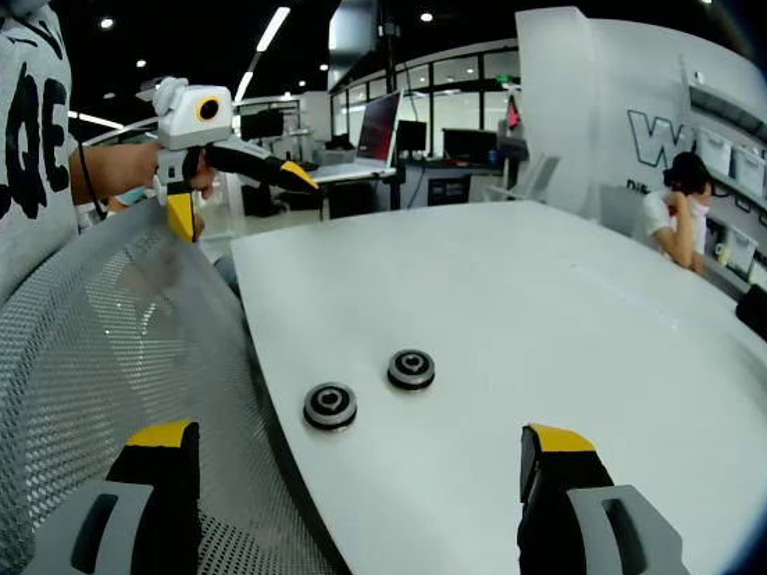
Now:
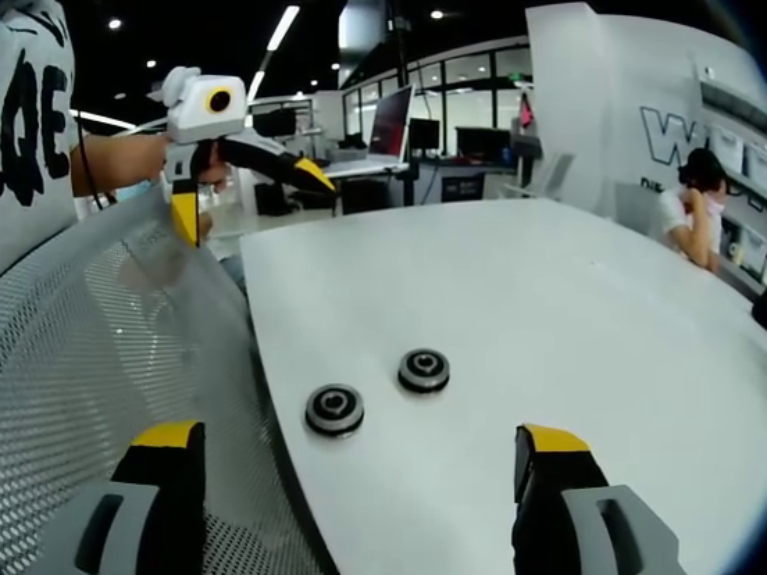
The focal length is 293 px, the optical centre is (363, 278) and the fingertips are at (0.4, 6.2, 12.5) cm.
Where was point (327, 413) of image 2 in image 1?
[323, 409]
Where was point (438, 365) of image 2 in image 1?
[424, 365]
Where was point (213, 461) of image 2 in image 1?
[208, 460]
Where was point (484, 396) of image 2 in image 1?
[468, 393]
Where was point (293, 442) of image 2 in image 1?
[293, 436]
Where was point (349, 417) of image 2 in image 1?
[343, 413]
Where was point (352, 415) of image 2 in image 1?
[346, 411]
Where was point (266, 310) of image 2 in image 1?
[259, 312]
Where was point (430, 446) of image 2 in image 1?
[418, 439]
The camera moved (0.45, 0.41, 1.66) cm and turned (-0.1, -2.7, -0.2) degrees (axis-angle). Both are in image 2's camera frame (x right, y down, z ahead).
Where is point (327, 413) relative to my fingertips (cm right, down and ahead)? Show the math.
In image 1: (323, 409)
Lens distortion: too large to triangulate
Depth by eye ≈ 19.1 cm
Right of the camera ≈ -2.6 cm
Down from the camera ≈ 9.5 cm
Offset = (right, down, depth) - fingertips = (-2.6, 9.5, 19.1) - (0.4, 6.2, 12.5) = (-3.0, 3.3, 6.6) cm
Between the fingers? no
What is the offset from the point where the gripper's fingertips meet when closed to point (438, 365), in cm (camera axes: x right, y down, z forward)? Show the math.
In image 1: (424, 365)
Lens distortion: small
With the camera's turn undone = (424, 365) rotated by (0.1, 2.7, 0.2) degrees = (438, 366)
Parallax in y = 366 - 365 = 1 px, too small to triangulate
Depth by eye ≈ 22.8 cm
Right of the camera ≈ 6.2 cm
Down from the camera ≈ 7.2 cm
Offset = (right, down, depth) - fingertips = (6.2, 7.2, 22.8) - (0.4, 6.2, 12.5) = (5.8, 1.0, 10.3) cm
Between the fingers? no
